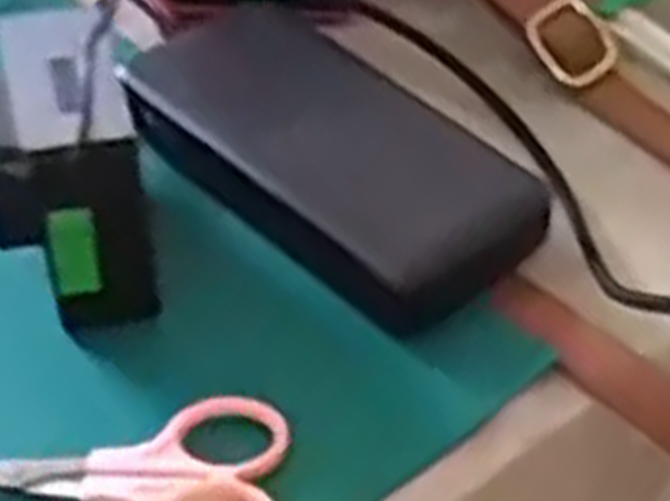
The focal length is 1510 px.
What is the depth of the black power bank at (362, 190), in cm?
51.8
